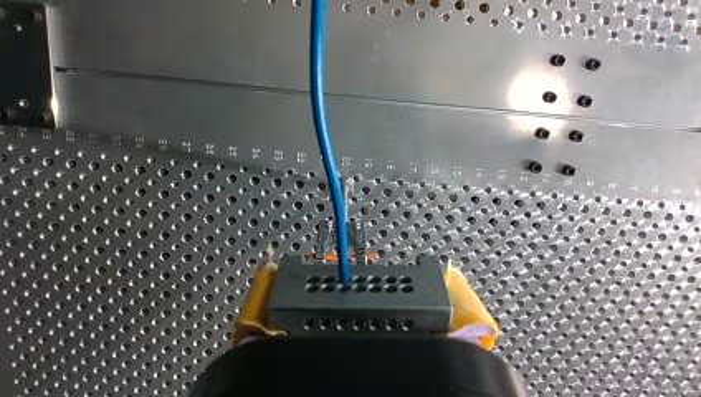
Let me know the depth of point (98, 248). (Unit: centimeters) 46.4 centimeters.
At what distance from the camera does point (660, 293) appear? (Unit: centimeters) 48.2 centimeters.
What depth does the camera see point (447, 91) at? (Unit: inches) 16.6 inches.
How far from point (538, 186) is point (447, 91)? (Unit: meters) 0.120 meters.
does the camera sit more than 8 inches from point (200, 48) Yes.
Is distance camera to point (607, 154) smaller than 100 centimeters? Yes.
